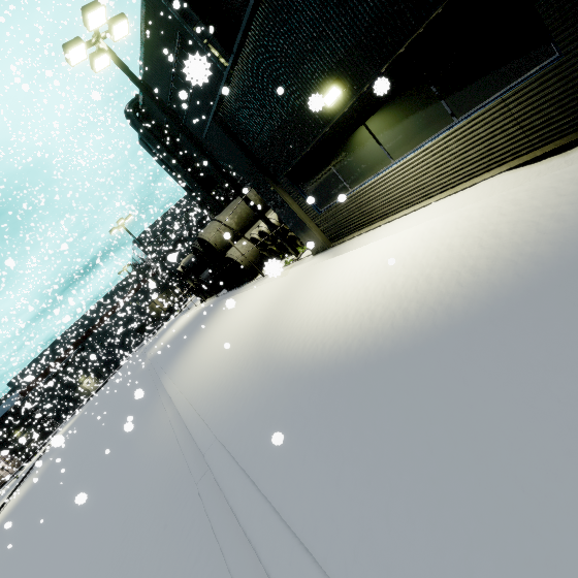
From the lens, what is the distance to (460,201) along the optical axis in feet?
19.8

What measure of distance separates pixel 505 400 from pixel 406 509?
3.45ft

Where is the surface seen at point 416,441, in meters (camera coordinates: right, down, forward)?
(1.03, 1.24, 2.70)

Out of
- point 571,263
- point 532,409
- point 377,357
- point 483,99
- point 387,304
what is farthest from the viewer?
point 483,99

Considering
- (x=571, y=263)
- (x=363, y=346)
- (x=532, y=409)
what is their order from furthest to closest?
(x=363, y=346) → (x=571, y=263) → (x=532, y=409)

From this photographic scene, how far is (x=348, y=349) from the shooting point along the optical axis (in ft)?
15.0

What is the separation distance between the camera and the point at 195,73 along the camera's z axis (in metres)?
1.89

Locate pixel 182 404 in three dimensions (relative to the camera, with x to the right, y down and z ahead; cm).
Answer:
(-283, 304, 851)

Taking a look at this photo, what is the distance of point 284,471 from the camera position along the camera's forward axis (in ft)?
11.8

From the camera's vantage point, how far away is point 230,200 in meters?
29.8

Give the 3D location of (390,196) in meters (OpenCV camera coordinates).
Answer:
(2.32, -2.11, 7.75)

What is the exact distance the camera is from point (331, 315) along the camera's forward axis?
19.4 ft

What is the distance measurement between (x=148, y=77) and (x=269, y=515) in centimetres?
2903

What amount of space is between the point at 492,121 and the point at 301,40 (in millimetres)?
3711

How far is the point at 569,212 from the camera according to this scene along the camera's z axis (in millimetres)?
3503

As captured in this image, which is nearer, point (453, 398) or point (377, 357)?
point (453, 398)

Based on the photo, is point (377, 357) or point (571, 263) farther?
point (377, 357)

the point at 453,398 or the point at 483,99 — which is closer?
the point at 453,398

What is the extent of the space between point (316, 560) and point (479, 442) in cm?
152

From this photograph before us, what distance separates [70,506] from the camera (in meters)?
10.2

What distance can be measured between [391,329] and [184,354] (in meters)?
12.3

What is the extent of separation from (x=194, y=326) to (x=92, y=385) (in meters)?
50.8

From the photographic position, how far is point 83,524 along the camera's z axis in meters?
7.97
